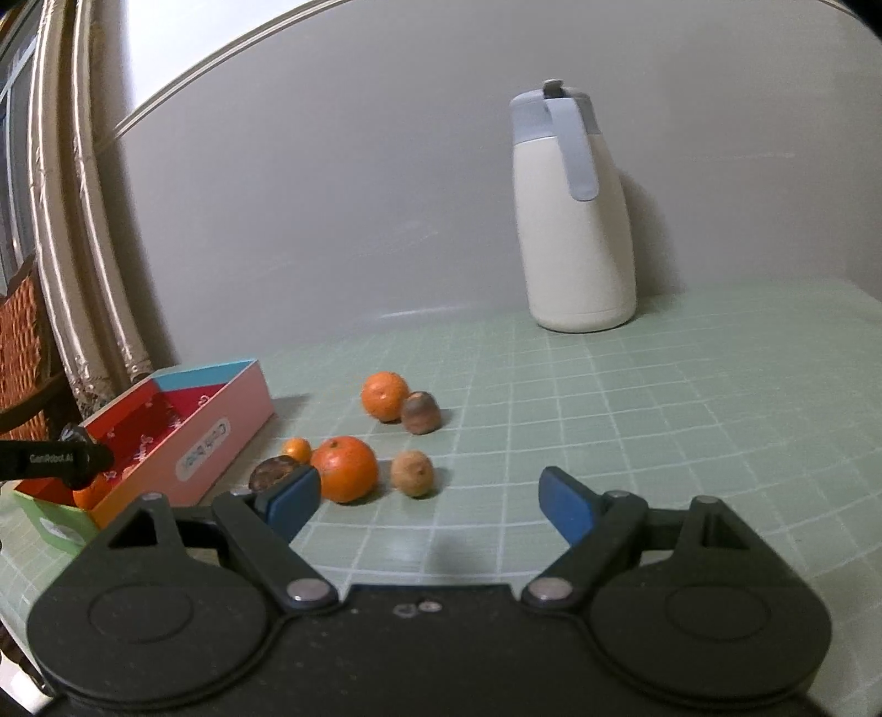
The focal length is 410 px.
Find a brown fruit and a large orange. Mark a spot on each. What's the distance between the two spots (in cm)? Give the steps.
Brown fruit: pixel (412, 466), depth ≈ 23.4 cm
Large orange: pixel (344, 461), depth ≈ 23.6 cm
Gap in the image plane ≈ 4.0 cm
Depth gap = 23.6 - 23.4 = 0.2 cm
Straight-line distance = sqrt(gap in the image plane^2 + depth gap^2) = sqrt(4.0^2 + 0.2^2) = 4.0 cm
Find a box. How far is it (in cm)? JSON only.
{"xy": [182, 454], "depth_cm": 25.9}
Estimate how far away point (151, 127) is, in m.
0.562
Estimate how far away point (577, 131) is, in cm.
30.7
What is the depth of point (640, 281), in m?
0.504
